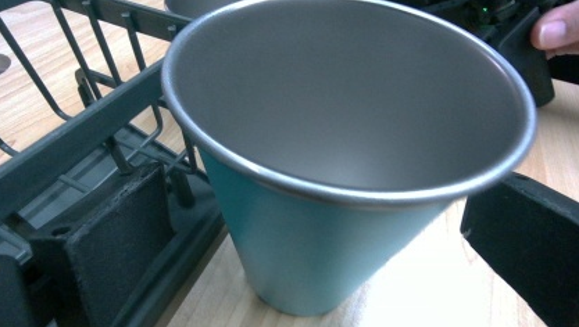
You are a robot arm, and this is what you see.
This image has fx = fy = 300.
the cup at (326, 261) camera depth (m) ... 0.070
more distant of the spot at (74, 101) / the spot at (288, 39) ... spot at (74, 101)
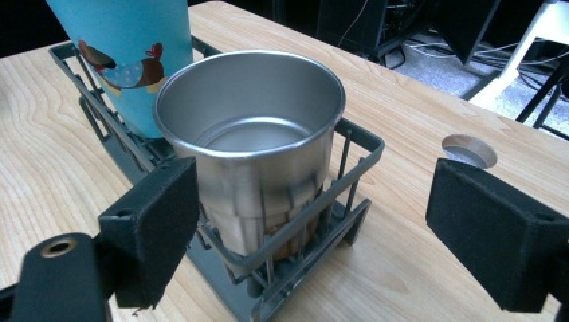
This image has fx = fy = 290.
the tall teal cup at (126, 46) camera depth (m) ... 0.167
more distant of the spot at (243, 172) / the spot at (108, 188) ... spot at (108, 188)
